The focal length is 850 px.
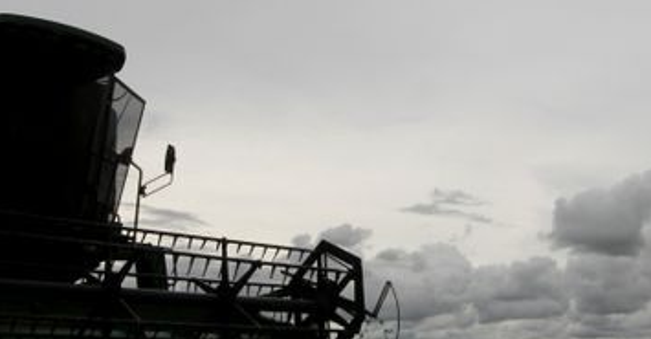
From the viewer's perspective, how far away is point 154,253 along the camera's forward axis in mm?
6831

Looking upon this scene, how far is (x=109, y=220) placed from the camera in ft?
28.0

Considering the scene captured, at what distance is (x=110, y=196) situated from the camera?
859 centimetres

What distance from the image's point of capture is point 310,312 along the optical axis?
26.5ft
